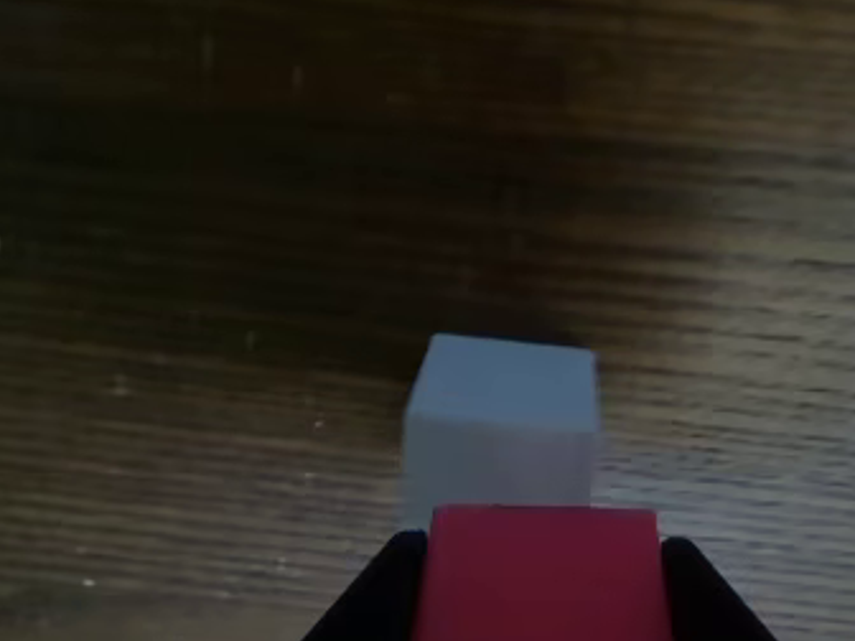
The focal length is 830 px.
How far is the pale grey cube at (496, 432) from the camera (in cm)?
11.1
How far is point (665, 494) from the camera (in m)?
0.140
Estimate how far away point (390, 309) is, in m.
0.131
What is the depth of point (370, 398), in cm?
13.6
